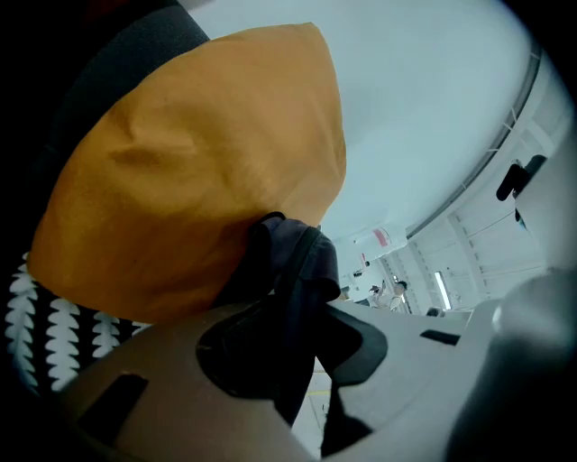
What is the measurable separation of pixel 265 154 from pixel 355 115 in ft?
1.24

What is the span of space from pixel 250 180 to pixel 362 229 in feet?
4.04

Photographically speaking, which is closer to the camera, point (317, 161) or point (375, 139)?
point (317, 161)

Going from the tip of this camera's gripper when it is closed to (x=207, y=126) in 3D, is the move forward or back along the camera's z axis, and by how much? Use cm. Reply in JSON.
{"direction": "back", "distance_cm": 2.9}

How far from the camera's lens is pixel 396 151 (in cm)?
45.8

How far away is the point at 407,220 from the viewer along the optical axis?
1585 mm

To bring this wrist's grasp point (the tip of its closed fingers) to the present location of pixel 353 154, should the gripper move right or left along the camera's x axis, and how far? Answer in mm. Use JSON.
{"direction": "right", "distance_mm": 238}

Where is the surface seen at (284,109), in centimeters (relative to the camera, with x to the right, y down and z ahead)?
(-0.3, -12.9, 11.8)

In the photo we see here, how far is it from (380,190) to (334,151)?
0.67m

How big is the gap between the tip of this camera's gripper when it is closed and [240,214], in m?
0.10

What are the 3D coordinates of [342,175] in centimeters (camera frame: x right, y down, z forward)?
(14.5, -14.5, 33.5)

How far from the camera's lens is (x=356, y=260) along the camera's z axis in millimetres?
1060

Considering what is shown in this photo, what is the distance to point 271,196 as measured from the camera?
0.17m

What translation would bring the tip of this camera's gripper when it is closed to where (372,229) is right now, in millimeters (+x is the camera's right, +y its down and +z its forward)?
(752, -54, 992)

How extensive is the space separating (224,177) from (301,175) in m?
0.12

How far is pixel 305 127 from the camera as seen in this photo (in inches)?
5.99

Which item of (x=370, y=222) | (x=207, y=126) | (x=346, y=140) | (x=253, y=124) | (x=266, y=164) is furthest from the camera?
(x=370, y=222)

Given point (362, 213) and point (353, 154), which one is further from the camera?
point (362, 213)

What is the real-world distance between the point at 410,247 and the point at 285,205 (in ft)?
13.23

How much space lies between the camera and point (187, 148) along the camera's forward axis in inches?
3.08

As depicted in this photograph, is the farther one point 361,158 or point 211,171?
point 361,158

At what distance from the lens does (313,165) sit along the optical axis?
20.8 centimetres

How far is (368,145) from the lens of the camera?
1.358 feet

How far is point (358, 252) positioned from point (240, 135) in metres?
1.20

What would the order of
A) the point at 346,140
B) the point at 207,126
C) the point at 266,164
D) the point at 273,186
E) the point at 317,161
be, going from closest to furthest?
the point at 207,126, the point at 266,164, the point at 273,186, the point at 317,161, the point at 346,140

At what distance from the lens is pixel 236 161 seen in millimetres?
113

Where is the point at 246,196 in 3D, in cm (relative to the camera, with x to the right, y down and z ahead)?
(-4.4, -3.6, 13.9)
